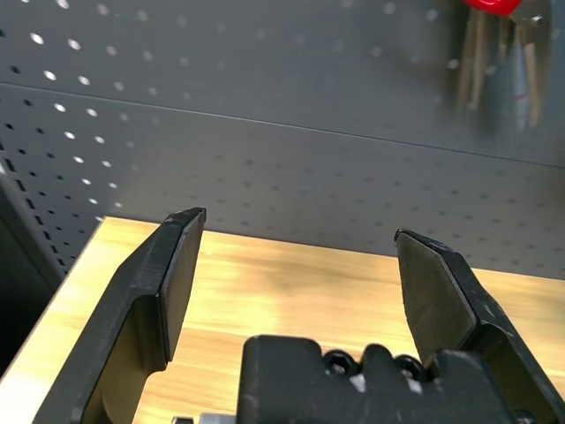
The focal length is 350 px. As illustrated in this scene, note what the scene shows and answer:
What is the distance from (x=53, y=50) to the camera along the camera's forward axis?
0.22m

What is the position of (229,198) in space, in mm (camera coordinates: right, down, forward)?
(-43, -14, 297)

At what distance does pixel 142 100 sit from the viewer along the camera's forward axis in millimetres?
240

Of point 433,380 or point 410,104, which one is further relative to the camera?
point 410,104

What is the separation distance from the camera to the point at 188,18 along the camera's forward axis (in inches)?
7.96

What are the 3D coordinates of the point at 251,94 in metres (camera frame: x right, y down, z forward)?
(-0.020, -0.080, 0.232)

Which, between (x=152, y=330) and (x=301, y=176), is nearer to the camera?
(x=152, y=330)

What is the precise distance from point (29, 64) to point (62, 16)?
4.6 centimetres

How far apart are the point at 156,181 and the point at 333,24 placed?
0.18 m

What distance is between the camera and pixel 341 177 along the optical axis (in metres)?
0.27

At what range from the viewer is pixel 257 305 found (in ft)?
0.92

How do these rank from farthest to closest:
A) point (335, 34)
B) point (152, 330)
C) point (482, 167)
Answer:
point (482, 167) > point (335, 34) > point (152, 330)

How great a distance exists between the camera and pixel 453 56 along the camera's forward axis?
0.21 metres

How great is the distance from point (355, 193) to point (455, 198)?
0.08m

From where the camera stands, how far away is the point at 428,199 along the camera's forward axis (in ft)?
0.93

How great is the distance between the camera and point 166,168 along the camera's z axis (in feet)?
0.92

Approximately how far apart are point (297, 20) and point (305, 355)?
193 mm

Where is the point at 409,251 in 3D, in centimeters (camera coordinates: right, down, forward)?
(4.3, 1.2, 11.6)

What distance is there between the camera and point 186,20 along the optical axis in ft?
0.67

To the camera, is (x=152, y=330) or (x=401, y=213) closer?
(x=152, y=330)

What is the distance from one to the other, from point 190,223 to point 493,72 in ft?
0.69

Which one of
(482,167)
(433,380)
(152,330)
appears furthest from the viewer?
(482,167)

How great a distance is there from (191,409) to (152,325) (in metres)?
0.17
